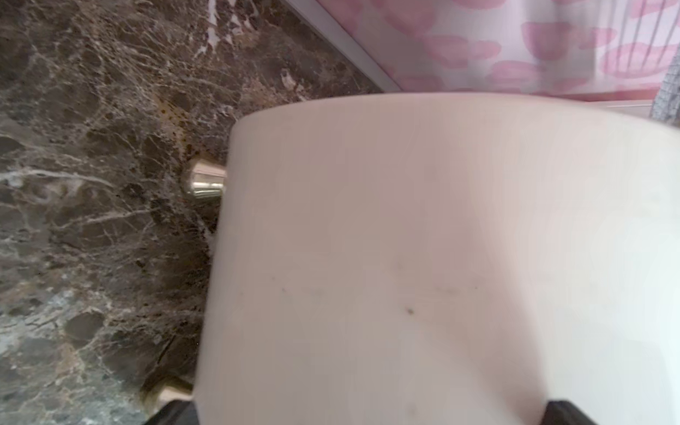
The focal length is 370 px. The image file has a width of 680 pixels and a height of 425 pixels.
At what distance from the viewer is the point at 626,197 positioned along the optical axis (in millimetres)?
93

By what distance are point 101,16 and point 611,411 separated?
0.251 metres

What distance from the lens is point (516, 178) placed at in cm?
9.5

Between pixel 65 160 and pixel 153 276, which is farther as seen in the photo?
pixel 153 276

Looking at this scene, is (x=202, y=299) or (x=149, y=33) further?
(x=202, y=299)

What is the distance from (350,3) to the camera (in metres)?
0.313

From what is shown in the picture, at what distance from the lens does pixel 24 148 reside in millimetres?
170

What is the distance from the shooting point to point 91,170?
19.1 centimetres

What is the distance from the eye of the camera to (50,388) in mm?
186

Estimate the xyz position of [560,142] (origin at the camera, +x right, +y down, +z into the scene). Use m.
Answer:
(0.059, -0.018, 0.094)

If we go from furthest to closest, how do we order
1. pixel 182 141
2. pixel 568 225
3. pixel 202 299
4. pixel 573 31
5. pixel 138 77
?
pixel 573 31
pixel 202 299
pixel 182 141
pixel 138 77
pixel 568 225

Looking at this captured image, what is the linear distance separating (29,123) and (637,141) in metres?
0.229

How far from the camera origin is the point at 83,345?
0.195 m

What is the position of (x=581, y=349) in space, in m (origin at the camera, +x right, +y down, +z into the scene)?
(0.063, 0.034, 0.091)

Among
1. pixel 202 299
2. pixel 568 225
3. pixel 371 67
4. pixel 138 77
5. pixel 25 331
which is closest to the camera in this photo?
pixel 568 225

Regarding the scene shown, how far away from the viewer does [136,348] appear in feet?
0.709

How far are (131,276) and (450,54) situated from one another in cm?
33.3

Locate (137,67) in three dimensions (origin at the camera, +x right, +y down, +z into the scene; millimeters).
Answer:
(-106, -72, 203)

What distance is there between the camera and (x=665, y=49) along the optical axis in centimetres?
30.6

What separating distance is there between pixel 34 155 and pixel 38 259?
44 mm

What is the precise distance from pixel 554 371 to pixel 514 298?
0.020m

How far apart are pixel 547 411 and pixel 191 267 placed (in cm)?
20.8

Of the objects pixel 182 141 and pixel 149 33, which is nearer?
pixel 149 33
